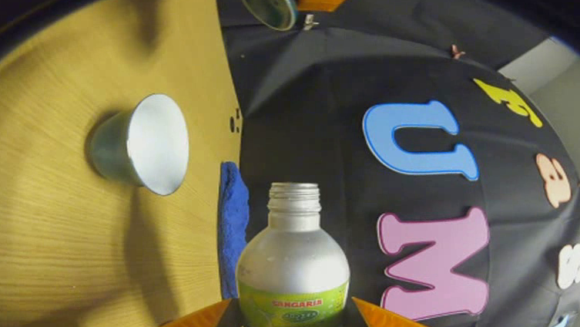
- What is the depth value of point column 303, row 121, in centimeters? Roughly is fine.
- 64 centimeters
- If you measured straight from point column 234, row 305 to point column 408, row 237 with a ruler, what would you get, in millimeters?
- 506 millimeters
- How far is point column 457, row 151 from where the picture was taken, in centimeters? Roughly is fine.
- 56 centimeters
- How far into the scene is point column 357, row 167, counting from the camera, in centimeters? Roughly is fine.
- 59 centimeters
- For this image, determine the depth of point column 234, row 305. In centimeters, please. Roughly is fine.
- 11 centimeters
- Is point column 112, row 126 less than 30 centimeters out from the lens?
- Yes
